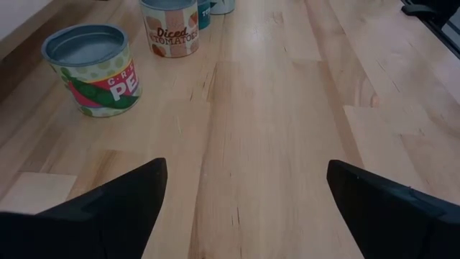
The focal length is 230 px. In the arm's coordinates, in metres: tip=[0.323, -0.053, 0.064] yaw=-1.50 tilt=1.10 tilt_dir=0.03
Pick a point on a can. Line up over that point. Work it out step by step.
Can: at (85, 50)
Where the gripper would land: (238, 230)
Gap right in the image: about -0.138 m
Gap up in the image: about 0.129 m
Image right, in the arm's axes = (cos(yaw), sin(yaw)) = (cos(-1.50), sin(-1.50)) = (0.071, -0.997)
Image up, in the arm's axes = (-sin(yaw), cos(yaw)) = (0.997, 0.071)
Move = gap right * image right + gap up * image up = -0.138 * (0.071, -0.997) + 0.129 * (0.997, 0.071) = (0.119, 0.147) m
Target = tip + move = (0.323, -0.053) + (0.119, 0.147) = (0.442, 0.094) m
Distance to move = sqrt(0.119^2 + 0.147^2) = 0.189 m
Lined up already (within 0.02 m)? 0.189 >= 0.02, so no
